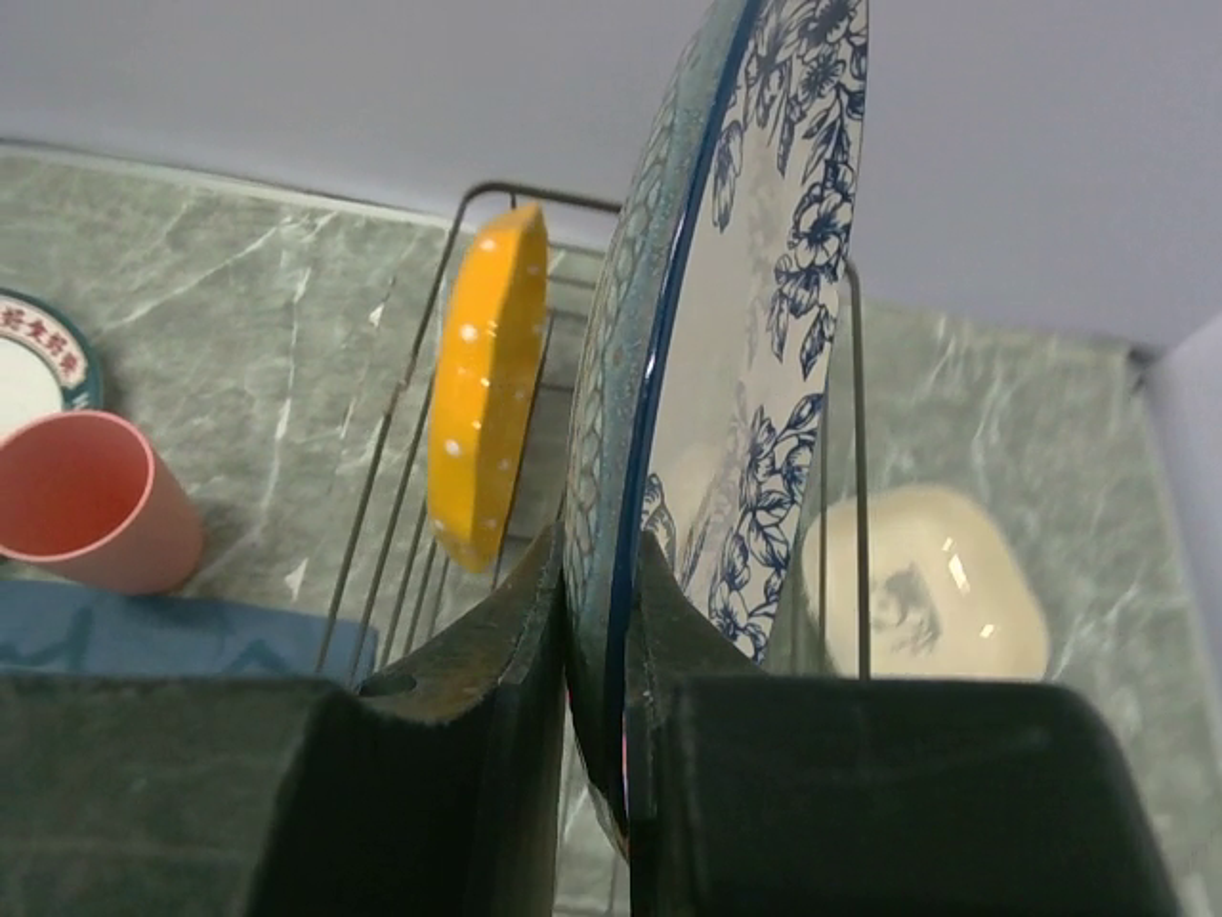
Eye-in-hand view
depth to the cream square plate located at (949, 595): 49.8 centimeters.
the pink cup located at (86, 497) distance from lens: 40.6 centimeters.
